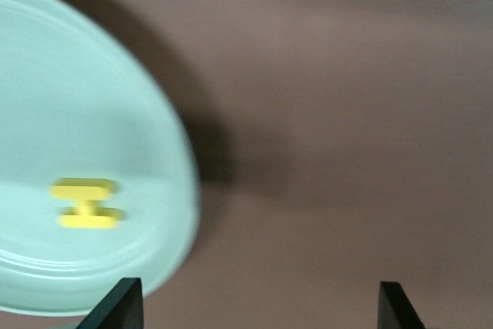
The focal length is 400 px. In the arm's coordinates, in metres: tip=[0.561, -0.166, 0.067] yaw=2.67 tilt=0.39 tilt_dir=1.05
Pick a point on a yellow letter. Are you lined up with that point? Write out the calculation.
Yellow letter: at (86, 205)
Spot straight below the gripper: (269, 202)
Offset right in the picture ≈ -0.100 m
Offset up in the picture ≈ 0.006 m
Picture right, in the arm's axes = (cos(yaw), sin(yaw)) = (cos(2.67), sin(2.67)) = (-0.891, 0.454)
Picture up, in the arm's axes = (-sin(yaw), cos(yaw)) = (-0.454, -0.891)
Move = offset right * picture right + offset up * picture up = -0.100 * (-0.891, 0.454) + 0.006 * (-0.454, -0.891) = (0.086, -0.051) m
Goal = tip + move = (0.561, -0.166) + (0.086, -0.051) = (0.647, -0.217) m
Distance to move = sqrt(0.086^2 + (-0.051)^2) = 0.100 m
Lined up (within 0.02 m)? 0.100 >= 0.02, so no
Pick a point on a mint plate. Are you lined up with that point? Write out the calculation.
Mint plate: at (16, 61)
Spot straight below the gripper: (269, 202)
Offset right in the picture ≈ -0.116 m
Offset up in the picture ≈ 0.084 m
Picture right, in the arm's axes = (cos(yaw), sin(yaw)) = (cos(2.67), sin(2.67)) = (-0.891, 0.454)
Picture up, in the arm's axes = (-sin(yaw), cos(yaw)) = (-0.454, -0.891)
Move = offset right * picture right + offset up * picture up = -0.116 * (-0.891, 0.454) + 0.084 * (-0.454, -0.891) = (0.065, -0.128) m
Goal = tip + move = (0.561, -0.166) + (0.065, -0.128) = (0.626, -0.294) m
Distance to move = sqrt(0.065^2 + (-0.128)^2) = 0.144 m
Lined up (within 0.02 m)? 0.144 >= 0.02, so no
